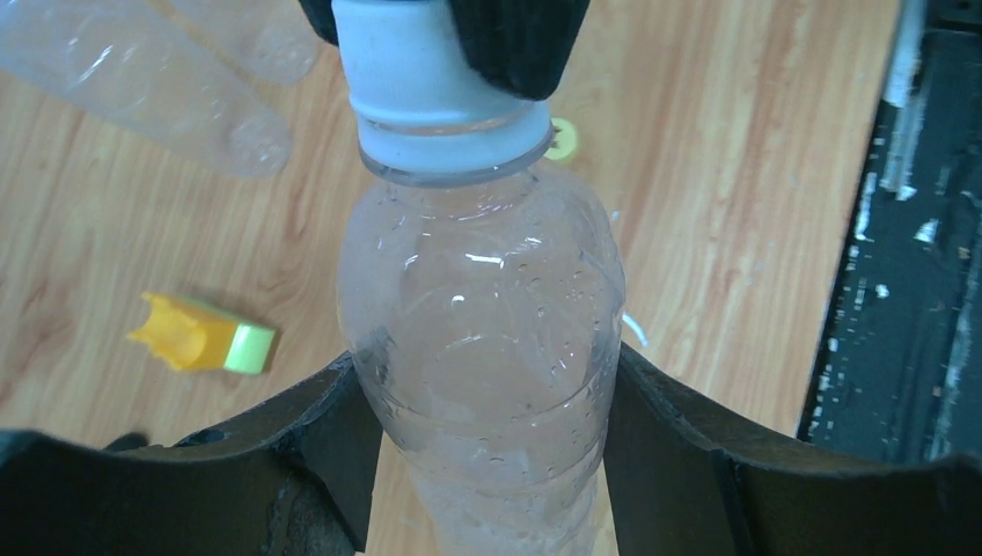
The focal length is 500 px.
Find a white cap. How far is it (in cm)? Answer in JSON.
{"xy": [417, 87], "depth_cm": 6.6}
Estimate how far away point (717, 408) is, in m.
0.092
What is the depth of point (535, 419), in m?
0.095
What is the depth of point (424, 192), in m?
0.078
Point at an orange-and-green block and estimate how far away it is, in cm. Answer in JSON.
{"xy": [203, 338], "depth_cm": 31.2}
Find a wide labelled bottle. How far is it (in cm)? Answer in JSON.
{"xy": [482, 272], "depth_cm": 8.5}
